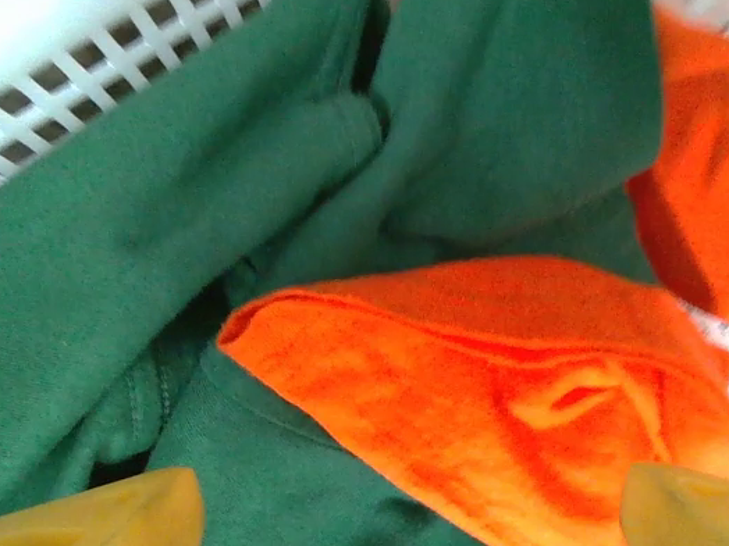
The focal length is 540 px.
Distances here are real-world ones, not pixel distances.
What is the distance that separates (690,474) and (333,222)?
3.83 inches

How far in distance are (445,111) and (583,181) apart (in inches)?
1.60

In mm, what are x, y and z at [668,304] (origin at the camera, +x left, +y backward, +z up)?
(-78, -133, -8)

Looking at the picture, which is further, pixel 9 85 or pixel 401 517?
pixel 401 517

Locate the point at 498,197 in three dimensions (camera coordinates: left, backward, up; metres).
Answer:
(-0.036, -0.145, 0.020)

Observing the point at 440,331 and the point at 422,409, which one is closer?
the point at 440,331

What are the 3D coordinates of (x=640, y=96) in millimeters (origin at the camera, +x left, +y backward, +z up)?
(-68, -130, 44)

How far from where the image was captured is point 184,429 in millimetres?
138

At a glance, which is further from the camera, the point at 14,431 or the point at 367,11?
the point at 367,11

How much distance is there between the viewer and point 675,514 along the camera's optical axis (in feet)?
0.233

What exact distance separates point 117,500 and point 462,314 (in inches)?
3.00

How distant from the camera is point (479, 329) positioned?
0.390 feet

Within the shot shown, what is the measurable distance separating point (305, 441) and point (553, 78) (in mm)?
112

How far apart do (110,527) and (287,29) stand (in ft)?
0.380

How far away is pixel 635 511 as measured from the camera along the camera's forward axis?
0.083 m

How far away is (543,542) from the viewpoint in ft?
0.471

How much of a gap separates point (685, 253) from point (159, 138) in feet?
0.536

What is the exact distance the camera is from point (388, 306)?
121 mm

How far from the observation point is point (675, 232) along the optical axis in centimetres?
17.1

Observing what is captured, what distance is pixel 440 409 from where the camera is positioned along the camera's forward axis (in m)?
0.143

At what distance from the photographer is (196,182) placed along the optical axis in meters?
0.135
